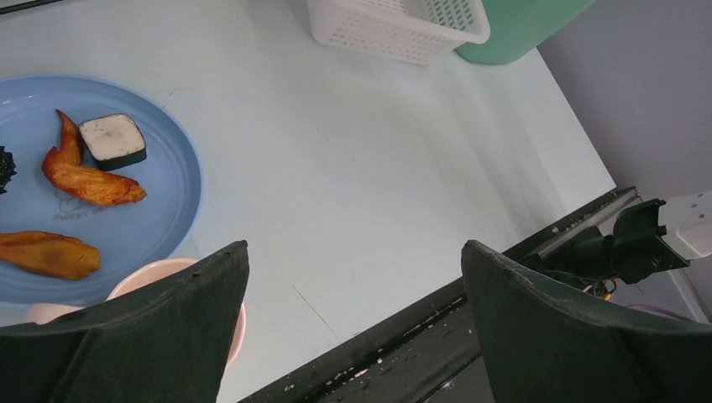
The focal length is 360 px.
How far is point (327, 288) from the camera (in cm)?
38.1
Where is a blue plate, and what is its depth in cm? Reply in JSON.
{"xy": [137, 231], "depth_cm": 31.4}
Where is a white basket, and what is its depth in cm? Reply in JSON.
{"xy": [404, 29], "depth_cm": 44.7}
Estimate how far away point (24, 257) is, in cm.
26.5
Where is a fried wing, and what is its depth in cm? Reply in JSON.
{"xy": [53, 255], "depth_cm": 27.2}
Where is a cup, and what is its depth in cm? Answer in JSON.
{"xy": [43, 312], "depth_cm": 22.3}
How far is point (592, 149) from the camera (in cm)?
72.9
